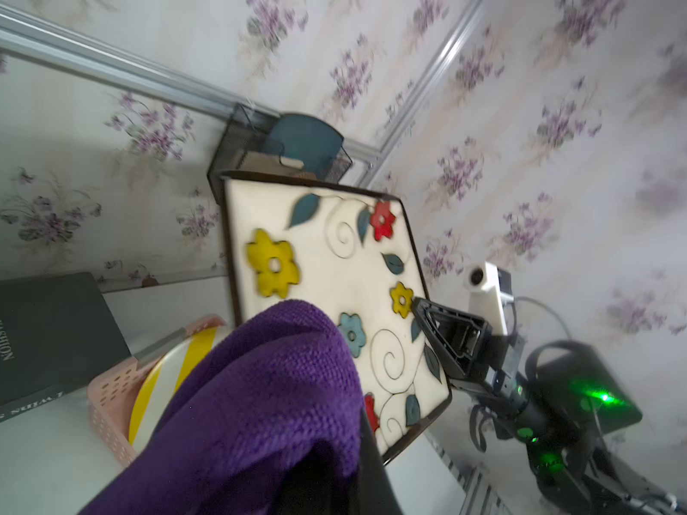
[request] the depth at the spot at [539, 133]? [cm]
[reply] 64.2
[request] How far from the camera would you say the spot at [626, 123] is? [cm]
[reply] 56.0
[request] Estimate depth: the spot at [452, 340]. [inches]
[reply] 12.4
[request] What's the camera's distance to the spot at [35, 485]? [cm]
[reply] 34.2
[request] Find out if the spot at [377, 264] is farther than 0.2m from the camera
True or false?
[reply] True.
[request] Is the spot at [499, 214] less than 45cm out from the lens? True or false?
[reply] False.
